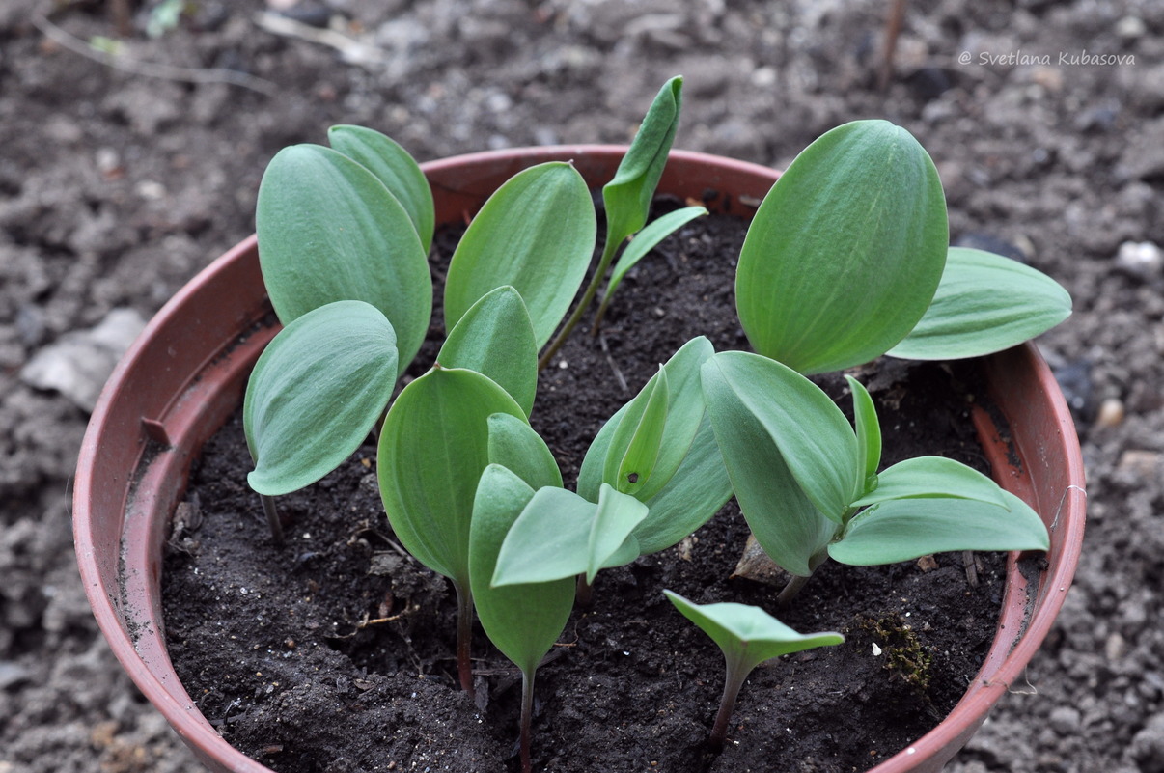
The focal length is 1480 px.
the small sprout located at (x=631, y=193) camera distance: 304 mm
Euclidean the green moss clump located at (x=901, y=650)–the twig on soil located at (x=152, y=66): 354 mm
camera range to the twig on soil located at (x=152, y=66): 518 mm
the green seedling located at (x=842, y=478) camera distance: 263 mm
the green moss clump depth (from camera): 286 mm
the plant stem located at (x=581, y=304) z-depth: 321 mm
